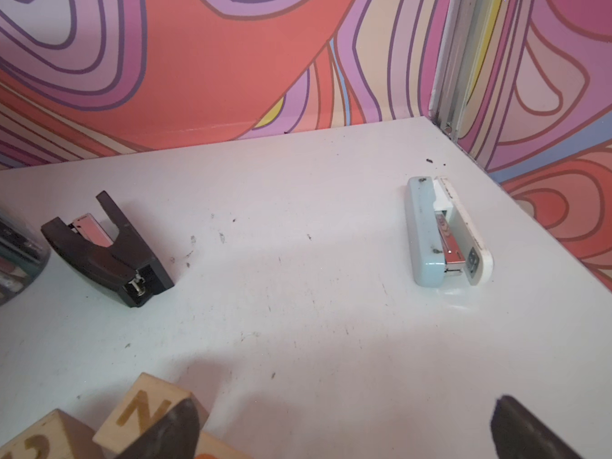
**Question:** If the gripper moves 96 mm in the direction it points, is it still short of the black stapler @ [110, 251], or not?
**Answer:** Yep.

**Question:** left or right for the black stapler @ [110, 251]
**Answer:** I'm going with left.

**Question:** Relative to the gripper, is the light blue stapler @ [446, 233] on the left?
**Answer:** Nope.

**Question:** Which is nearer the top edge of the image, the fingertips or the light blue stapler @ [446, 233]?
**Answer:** The light blue stapler @ [446, 233] is nearer the top of the image than the fingertips.

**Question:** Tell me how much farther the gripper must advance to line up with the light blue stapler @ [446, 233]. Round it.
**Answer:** 0.15 m along the approach axis.

